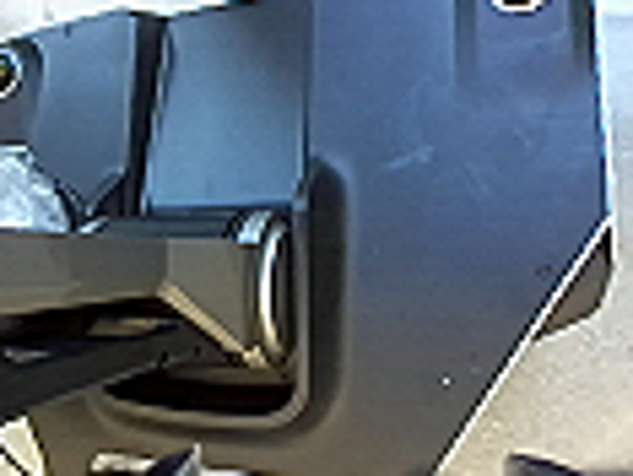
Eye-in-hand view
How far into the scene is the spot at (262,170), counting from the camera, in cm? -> The depth is 46.7 centimeters.
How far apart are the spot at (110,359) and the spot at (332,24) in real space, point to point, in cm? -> Roughly 34.6 centimeters in a straight line.
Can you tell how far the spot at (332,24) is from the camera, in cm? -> It's about 44.7 centimeters away.
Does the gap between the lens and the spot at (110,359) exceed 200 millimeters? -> yes
